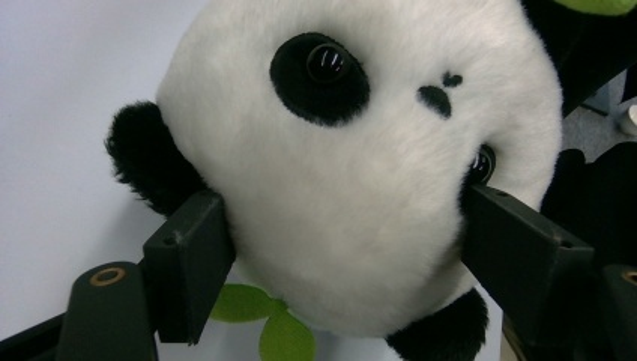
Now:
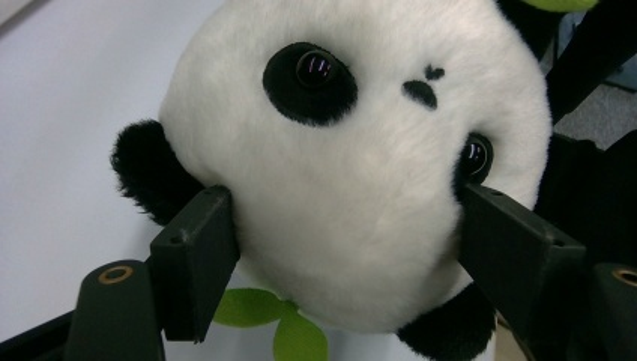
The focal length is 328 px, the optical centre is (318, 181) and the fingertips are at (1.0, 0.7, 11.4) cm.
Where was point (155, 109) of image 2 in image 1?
[153, 88]
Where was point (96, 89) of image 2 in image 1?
[92, 60]
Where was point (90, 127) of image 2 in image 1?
[85, 99]
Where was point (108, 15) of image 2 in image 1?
out of view
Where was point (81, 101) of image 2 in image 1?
[76, 71]
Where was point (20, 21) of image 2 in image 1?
out of view
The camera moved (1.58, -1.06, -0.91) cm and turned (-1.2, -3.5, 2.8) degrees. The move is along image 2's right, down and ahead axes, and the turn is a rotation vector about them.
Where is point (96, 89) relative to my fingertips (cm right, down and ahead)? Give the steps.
In image 1: (92, 60)
Lens distortion: small
With the camera's turn undone = (92, 60) rotated by (1.2, 3.5, -2.8) degrees = (113, 67)
Parallax in y = 67 - 89 = -22 px
Pixels from centre = 67 - 181 = -114 px
Depth = (focal length × move down - pixels from centre × move ahead) / parallax = (328 × (-1.06) - (-114) × (-0.91)) / (-22) = (-347.68 - 103.74) / (-22) = -451.42 / (-22) = 20.5 cm
Right of the camera = (x - centre x) × depth / focal length = (96 - 318) × 20.5 / 328 = -13.9 cm
Down from the camera = (y - centre y) × depth / focal length = (89 - 181) × 20.5 / 328 = -5.8 cm
From the fingertips = (right, down, depth) - fingertips = (-13.9, -5.8, 20.5) - (1.0, 0.7, 11.4) = (-14.9, -6.5, 9.1) cm
Would the fingertips close on that exact spot? no
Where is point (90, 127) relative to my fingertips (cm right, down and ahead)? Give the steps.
In image 1: (85, 99)
Lens distortion: small
With the camera's turn undone = (85, 99) rotated by (1.2, 3.5, -2.8) degrees = (109, 106)
Parallax in y = 106 - 127 = -21 px
Pixels from centre = 106 - 181 = -75 px
Depth = (focal length × move down - pixels from centre × move ahead) / parallax = (328 × (-1.06) - (-75) × (-0.91)) / (-21) = (-347.68 - 68.25) / (-21) = -415.93 / (-21) = 19.8 cm
Right of the camera = (x - centre x) × depth / focal length = (90 - 318) × 19.8 / 328 = -13.8 cm
Down from the camera = (y - centre y) × depth / focal length = (127 - 181) × 19.8 / 328 = -3.3 cm
From the fingertips = (right, down, depth) - fingertips = (-13.8, -3.3, 19.8) - (1.0, 0.7, 11.4) = (-14.8, -4.0, 8.4) cm
Would the fingertips close on that exact spot? no
